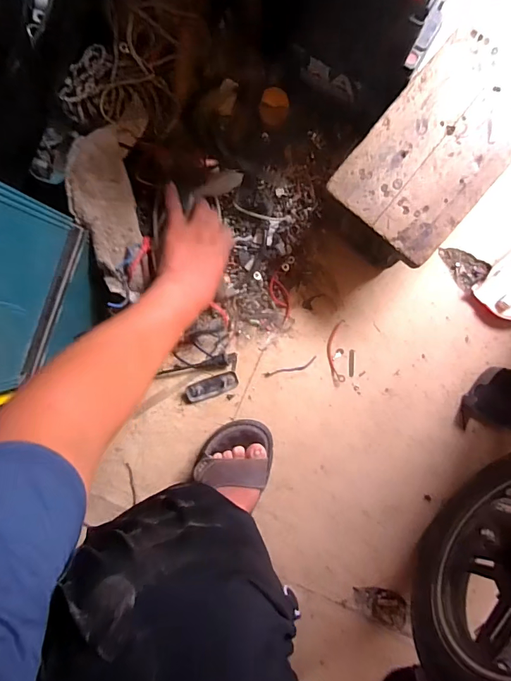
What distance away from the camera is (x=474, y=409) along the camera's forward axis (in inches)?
25.01

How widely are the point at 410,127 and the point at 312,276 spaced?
245 millimetres

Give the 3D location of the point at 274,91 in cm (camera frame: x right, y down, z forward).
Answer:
(2.9, -37.0, 60.9)

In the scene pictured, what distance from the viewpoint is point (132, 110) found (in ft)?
1.960

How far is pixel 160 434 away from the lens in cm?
68.4

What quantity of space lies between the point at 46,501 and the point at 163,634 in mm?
110

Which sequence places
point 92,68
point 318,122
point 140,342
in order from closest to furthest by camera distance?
point 140,342
point 92,68
point 318,122

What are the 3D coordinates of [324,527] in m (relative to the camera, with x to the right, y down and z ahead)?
(0.115, 0.313, 0.687)

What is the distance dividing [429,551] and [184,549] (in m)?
0.548

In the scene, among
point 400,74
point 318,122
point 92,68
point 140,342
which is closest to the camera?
point 140,342

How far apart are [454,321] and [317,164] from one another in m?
0.330

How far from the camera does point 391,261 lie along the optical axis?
2.042 feet

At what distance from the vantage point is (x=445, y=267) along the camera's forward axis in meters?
0.652

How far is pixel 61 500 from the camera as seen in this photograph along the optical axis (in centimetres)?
25.3

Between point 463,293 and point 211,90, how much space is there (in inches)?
19.56

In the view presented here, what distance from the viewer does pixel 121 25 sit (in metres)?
0.568

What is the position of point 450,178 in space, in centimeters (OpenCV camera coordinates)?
(24.0, -19.9, 50.3)

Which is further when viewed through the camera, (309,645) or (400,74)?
(309,645)

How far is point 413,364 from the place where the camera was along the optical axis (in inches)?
25.94

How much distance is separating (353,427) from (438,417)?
0.450 ft

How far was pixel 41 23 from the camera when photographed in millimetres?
424

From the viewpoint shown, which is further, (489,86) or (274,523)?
(274,523)

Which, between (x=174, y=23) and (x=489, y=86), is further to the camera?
(x=174, y=23)
